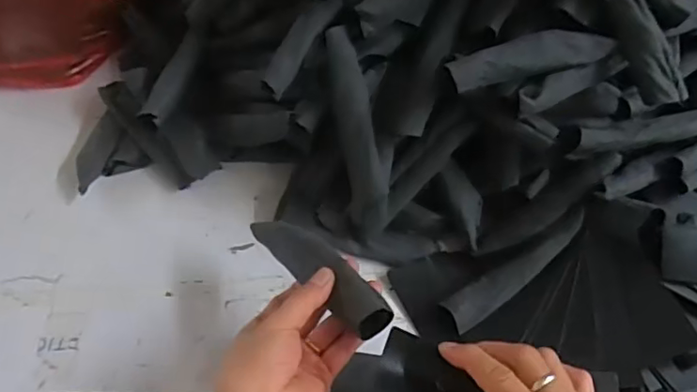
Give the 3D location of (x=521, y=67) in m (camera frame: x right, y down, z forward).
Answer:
(0.135, -0.100, 0.442)

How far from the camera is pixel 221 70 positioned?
0.611 m

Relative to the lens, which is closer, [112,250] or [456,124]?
[456,124]

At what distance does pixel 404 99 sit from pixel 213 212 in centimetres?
22.8

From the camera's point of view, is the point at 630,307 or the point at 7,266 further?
the point at 7,266

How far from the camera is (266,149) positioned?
0.596 metres

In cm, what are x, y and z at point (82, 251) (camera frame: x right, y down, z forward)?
(-25.9, 5.4, 55.0)

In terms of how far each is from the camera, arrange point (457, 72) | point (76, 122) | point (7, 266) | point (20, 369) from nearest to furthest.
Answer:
point (457, 72) < point (20, 369) < point (7, 266) < point (76, 122)

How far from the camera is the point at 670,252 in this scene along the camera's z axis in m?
0.487

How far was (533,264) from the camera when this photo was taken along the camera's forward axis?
49.0 cm

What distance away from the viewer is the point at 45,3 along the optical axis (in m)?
0.618

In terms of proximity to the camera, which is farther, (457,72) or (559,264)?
(559,264)

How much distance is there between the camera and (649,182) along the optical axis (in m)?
0.477

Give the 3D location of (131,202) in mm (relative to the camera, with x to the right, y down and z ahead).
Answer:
(-220, 6, 576)

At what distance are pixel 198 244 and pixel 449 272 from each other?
0.794 ft

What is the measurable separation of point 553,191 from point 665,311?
0.129m

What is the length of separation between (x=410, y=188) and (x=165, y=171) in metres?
0.256

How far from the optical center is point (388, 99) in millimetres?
485

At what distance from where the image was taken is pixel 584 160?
1.590 ft

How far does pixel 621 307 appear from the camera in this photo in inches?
18.33

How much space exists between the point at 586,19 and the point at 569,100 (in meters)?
0.068

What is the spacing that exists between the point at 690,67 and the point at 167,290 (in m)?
0.512

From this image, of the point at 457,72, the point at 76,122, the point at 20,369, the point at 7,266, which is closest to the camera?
the point at 457,72
